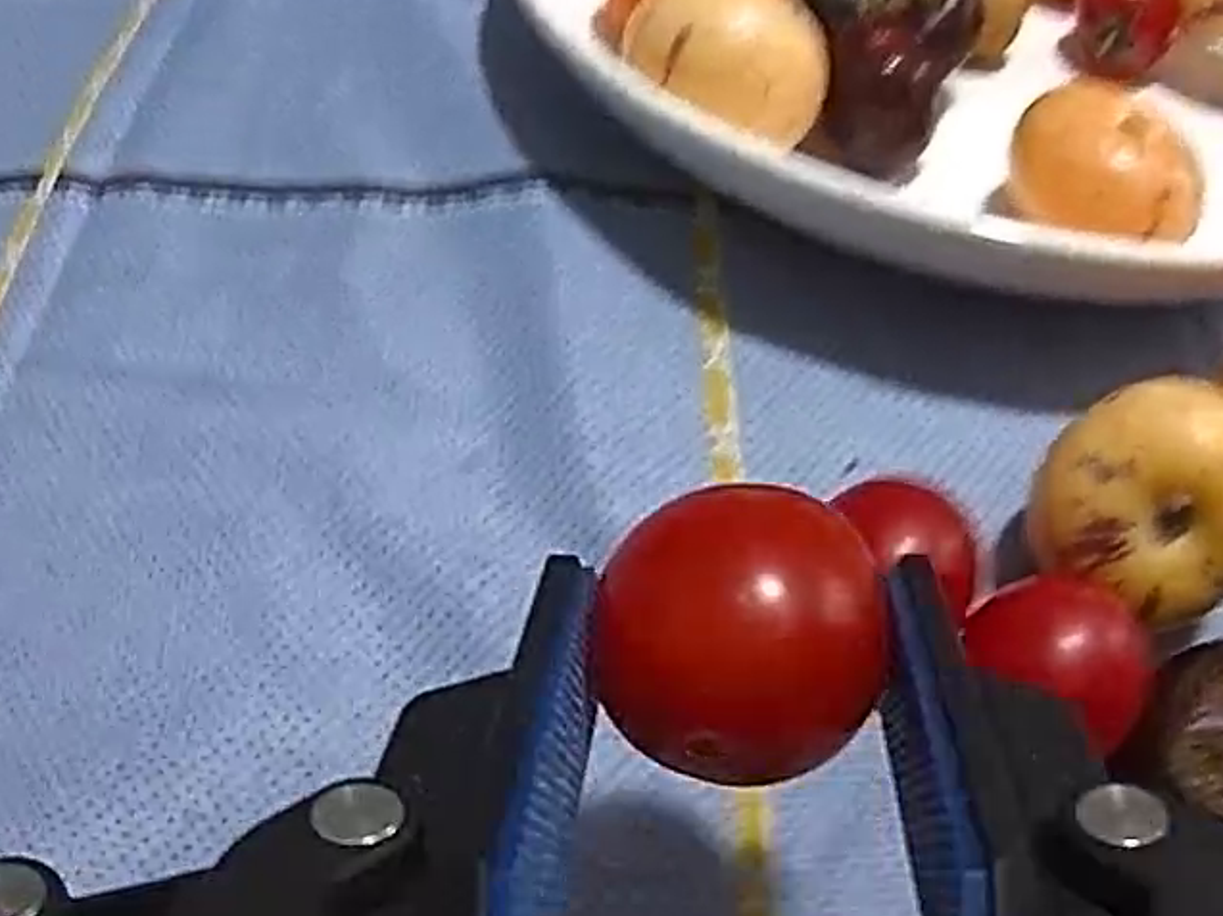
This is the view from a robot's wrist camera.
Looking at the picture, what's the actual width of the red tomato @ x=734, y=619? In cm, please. about 2.9 cm
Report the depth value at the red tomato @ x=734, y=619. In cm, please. about 10.8 cm
